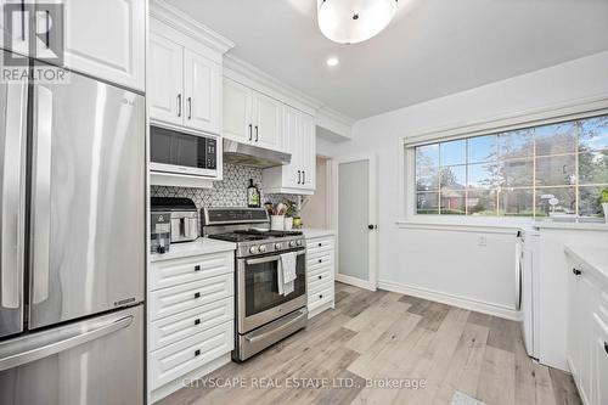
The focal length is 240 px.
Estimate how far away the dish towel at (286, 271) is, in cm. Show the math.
Edges: (287, 253), (286, 296)
Actual size ≈ 38.9 cm
Size in the image = √((287 - 286)² + (296 - 253)²) = 43 px
Distance = focal length · actual size / size in the image = 240 · 38.9 / 43 = 217.1 cm
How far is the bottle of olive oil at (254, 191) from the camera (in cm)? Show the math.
Edges: (252, 178), (254, 207)
Actual size ≈ 34.2 cm
Size in the image = √((254 - 252)² + (207 - 178)²) = 29 px
Distance = focal length · actual size / size in the image = 240 · 34.2 / 29 = 283.0 cm
